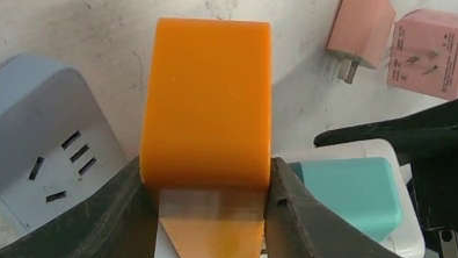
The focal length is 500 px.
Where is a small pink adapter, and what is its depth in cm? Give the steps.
Location: (441, 38)
Edge pixels: (431, 94), (443, 11)
Apparent size = sqrt((443 - 431)^2 + (94 - 11)^2) = 84 px
Real size ≈ 6.9 cm
Distance = focal length * real size / apparent size = 500 * 6.9 / 84 = 41.1 cm
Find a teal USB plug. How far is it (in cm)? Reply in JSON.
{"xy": [351, 184], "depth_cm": 17.5}
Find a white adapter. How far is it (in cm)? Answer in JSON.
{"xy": [23, 130], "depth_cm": 15.0}
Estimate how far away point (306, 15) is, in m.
0.309
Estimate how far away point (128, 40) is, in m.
0.207
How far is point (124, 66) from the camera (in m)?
0.209
